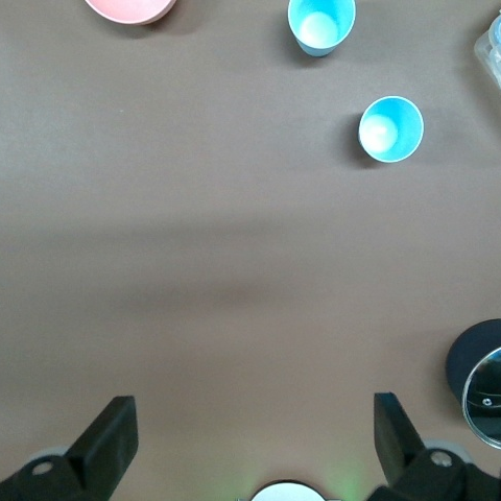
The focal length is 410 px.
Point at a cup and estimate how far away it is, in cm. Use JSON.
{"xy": [320, 23], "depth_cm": 52.6}
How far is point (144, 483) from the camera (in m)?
0.704
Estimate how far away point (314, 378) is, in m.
0.648
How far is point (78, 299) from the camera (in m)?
0.635
